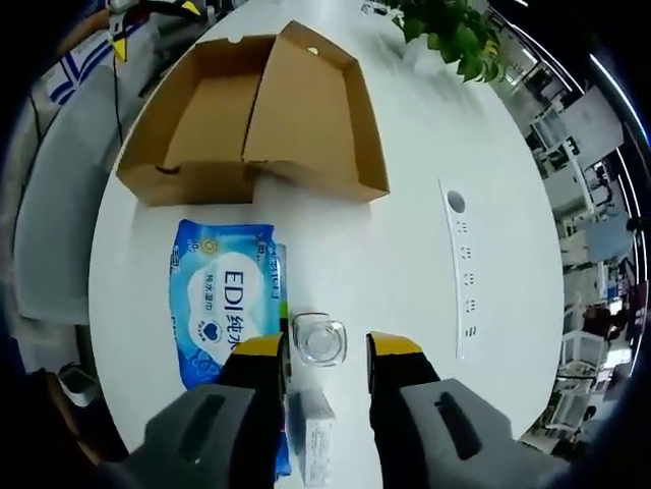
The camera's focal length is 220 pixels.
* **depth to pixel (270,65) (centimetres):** 20.2
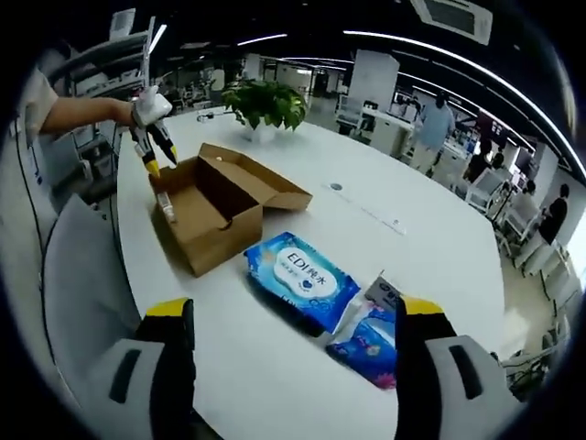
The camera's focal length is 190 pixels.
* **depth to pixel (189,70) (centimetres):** 390.2
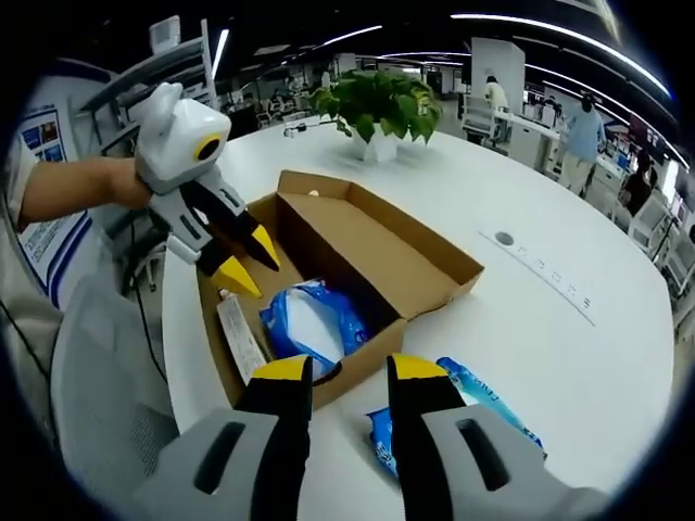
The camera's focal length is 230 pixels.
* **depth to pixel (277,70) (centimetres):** 426.9
